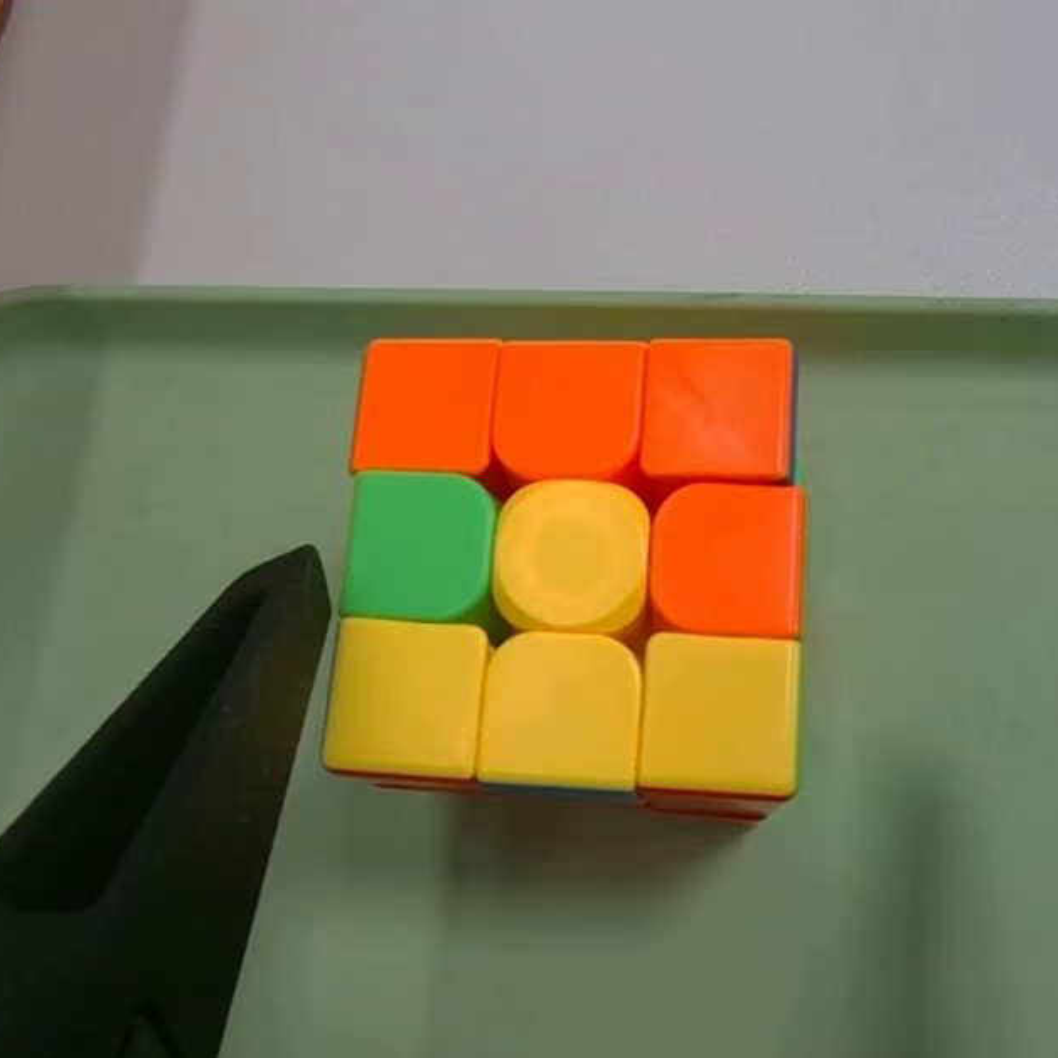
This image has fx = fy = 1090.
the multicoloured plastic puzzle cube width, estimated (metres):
0.054
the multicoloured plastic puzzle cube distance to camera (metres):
0.129
